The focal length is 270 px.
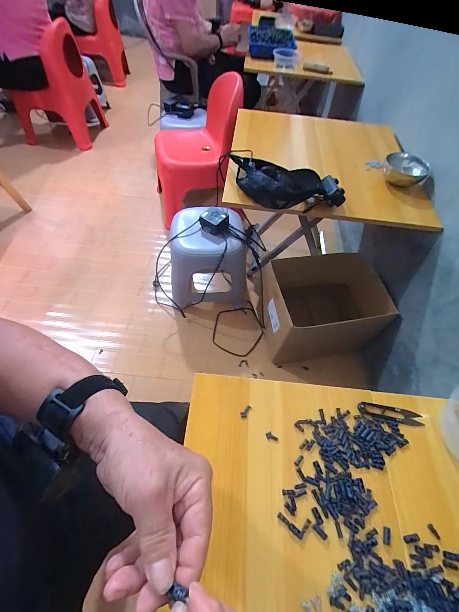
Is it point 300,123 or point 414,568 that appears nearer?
point 414,568

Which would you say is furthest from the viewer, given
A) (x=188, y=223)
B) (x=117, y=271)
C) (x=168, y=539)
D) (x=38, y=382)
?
(x=117, y=271)

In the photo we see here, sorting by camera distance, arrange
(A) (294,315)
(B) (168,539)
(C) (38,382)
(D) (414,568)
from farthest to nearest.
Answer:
(A) (294,315)
(D) (414,568)
(C) (38,382)
(B) (168,539)

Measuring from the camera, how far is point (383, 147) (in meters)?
1.058

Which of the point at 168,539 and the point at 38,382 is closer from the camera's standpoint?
the point at 168,539

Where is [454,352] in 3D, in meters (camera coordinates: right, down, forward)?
(0.530, 0.109, 0.637)

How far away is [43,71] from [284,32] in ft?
4.841

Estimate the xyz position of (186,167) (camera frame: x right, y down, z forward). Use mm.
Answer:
(-204, -651, 1273)

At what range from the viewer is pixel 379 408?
1.422 ft

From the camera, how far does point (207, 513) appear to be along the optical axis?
0.665ft

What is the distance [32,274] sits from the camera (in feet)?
4.133

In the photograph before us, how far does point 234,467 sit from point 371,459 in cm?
19.9

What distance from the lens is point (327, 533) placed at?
0.343 metres

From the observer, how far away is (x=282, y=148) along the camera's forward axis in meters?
1.200

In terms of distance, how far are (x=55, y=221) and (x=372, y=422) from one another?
1732 millimetres

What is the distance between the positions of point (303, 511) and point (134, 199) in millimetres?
1702

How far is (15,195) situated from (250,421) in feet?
5.887

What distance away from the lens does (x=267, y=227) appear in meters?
1.342

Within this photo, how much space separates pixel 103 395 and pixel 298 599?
1.060 ft

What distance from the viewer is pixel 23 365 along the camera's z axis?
0.846 feet

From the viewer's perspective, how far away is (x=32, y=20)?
1.392 metres

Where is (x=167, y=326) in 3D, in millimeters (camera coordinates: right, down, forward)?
(-247, 83, 1086)

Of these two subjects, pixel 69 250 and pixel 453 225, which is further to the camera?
pixel 69 250
